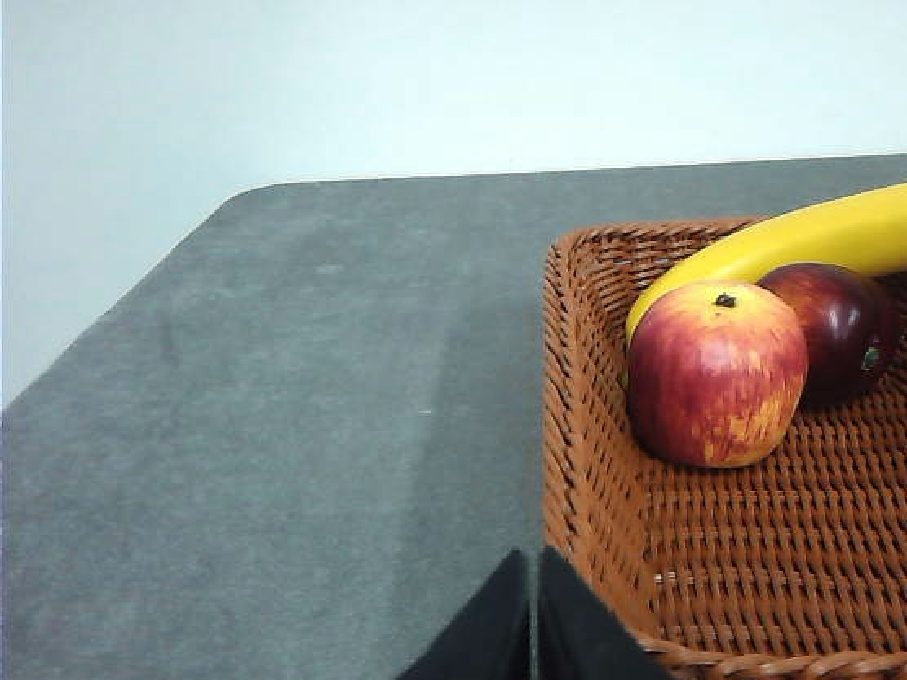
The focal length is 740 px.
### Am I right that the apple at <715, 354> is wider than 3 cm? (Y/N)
Y

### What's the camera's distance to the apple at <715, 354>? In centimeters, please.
27.2 cm

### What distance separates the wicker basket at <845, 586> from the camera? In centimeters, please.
25.7 cm

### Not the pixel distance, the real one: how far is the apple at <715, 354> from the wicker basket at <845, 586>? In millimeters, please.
92 mm

